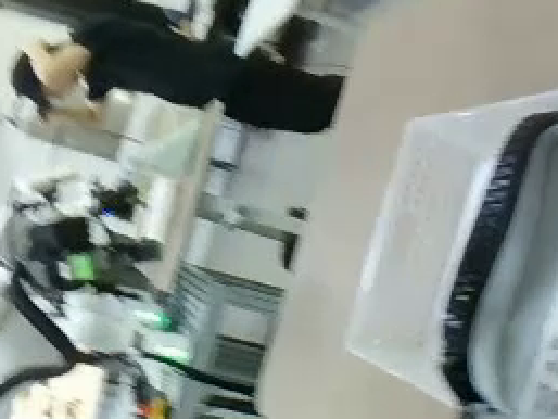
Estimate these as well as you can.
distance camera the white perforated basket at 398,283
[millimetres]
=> 683 millimetres
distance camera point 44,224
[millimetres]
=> 914 millimetres
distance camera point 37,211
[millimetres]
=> 930 millimetres
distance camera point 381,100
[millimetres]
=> 995 millimetres
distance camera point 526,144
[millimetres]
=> 451 millimetres
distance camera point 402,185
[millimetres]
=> 686 millimetres
